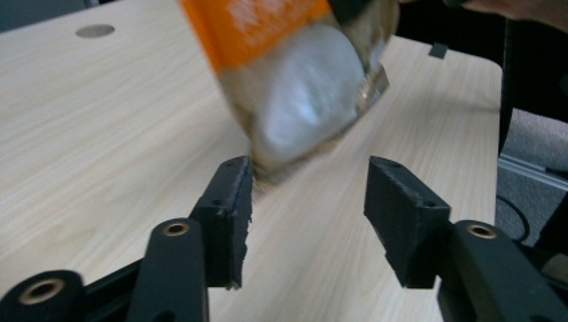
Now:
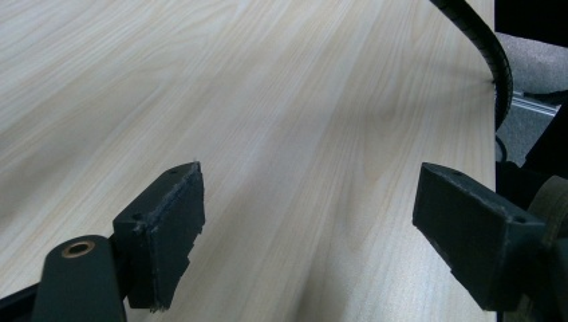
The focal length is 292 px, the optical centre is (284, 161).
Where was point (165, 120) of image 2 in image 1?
[216, 168]
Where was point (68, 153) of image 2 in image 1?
[139, 188]
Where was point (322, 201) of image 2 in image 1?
[340, 250]
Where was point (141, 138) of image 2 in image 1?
[196, 182]
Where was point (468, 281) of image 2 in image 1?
on the gripper
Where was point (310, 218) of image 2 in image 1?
[329, 262]
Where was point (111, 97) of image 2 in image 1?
[175, 146]
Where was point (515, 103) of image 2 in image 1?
[536, 178]
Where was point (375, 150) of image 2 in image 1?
hidden
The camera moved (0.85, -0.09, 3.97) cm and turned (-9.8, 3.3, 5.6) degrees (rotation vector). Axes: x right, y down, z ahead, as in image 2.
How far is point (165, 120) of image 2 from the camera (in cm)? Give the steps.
In image 1: (216, 168)
Lens distortion: small
Corrected for the turn = (216, 168) rotated by (9.8, -3.3, -5.6) degrees = (196, 125)
Shift in x = 196 − 165 = 31 px
Pixels from centre = 196 − 284 = -88 px
Depth = (focal length × move right − pixels from centre × move ahead) / shift = (292 × 0.85 − (-88) × 3.97) / 31 = (248.2 − (-349.36)) / 31 = 597.56 / 31 = 19.3 cm
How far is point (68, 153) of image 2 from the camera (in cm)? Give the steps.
In image 1: (139, 188)
Lens distortion: small
Corrected for the turn = (139, 188) rotated by (9.8, -3.3, -5.6) degrees = (119, 153)
Shift in x = 119 − 68 = 51 px
Pixels from centre = 119 − 284 = -165 px
Depth = (focal length × move right − pixels from centre × move ahead) / shift = (292 × 0.85 − (-165) × 3.97) / 51 = (248.2 − (-655.05)) / 51 = 903.25 / 51 = 17.7 cm
